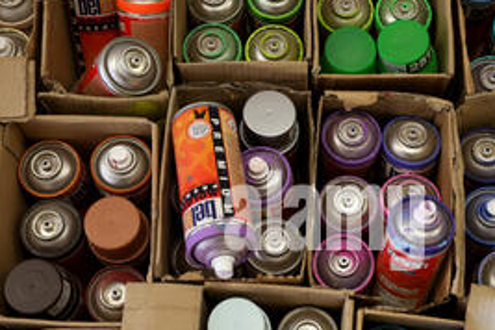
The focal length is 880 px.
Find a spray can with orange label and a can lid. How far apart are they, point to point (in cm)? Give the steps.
Spray can with orange label: at (212, 188), depth ≈ 86.1 cm
Can lid: at (349, 52), depth ≈ 96.4 cm
Offset in the image plane ≈ 20.8 cm
Depth offset = 96.4 - 86.1 = 10.3 cm
Straight-line distance = √(offset in the image plane² + depth offset²) = √(20.8² + 10.3²) = 23.2 cm
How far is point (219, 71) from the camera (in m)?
0.95
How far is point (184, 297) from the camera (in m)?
0.85
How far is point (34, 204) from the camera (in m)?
0.95
